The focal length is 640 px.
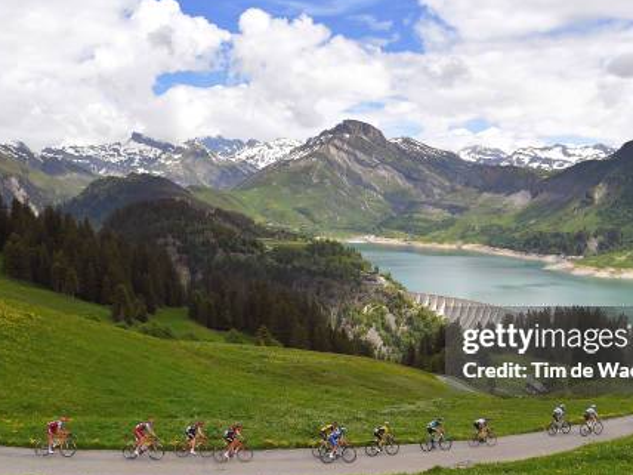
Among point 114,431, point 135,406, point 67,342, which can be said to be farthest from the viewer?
point 67,342

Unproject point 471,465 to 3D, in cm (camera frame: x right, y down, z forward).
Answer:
(934, 1378, 3766)

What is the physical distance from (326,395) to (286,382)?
20.4ft

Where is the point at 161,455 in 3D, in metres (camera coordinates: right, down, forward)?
(-8.55, 12.12, 35.94)

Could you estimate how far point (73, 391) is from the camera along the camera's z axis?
46584 millimetres

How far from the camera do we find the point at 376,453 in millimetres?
39993

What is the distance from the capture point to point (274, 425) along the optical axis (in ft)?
145

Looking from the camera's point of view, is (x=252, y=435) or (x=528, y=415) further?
(x=528, y=415)

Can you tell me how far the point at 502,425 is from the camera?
52383 mm

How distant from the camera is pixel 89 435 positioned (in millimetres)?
37095

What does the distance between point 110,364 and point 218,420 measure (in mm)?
14857

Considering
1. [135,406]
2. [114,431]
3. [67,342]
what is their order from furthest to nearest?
[67,342] → [135,406] → [114,431]

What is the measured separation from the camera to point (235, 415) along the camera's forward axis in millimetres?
47884

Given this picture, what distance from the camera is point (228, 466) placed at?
115 ft

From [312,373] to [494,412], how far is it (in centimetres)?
2192

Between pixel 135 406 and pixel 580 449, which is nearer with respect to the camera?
pixel 580 449

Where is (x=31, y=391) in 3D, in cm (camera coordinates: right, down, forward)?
(-1930, 1052, 4477)

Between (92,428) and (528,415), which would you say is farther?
(528,415)

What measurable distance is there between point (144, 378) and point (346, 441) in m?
20.7

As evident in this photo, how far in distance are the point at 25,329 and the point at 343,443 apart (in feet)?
102

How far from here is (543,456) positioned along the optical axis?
1488 inches

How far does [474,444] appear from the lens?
146ft

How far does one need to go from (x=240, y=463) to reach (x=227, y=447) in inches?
58.7
